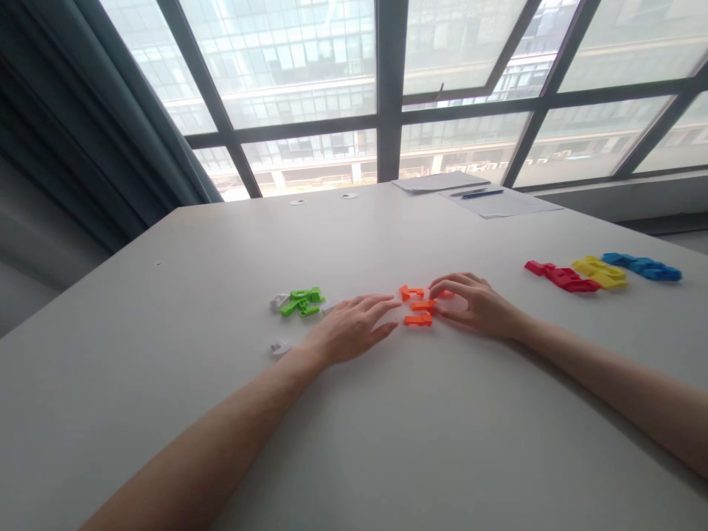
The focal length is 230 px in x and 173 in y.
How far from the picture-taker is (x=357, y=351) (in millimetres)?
284

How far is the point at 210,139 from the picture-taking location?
1.051 meters

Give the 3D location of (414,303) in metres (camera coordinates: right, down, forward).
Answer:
(0.092, 0.077, 0.362)

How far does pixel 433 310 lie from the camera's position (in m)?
0.343

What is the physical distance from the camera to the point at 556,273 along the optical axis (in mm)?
402

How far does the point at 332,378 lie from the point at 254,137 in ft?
4.571

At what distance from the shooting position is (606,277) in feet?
1.269

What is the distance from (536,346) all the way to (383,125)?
4.451ft

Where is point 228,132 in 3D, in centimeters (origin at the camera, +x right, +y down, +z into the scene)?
(-59.9, -84.0, 105.4)

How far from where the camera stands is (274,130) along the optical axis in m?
1.111

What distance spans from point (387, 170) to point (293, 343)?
133.6cm

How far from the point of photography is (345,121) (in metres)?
1.137

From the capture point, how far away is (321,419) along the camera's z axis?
25.2 centimetres

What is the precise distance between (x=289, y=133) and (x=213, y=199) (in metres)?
0.587

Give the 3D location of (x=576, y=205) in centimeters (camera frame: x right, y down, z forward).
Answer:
(146.3, -52.5, 161.9)

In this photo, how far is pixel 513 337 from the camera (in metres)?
0.288
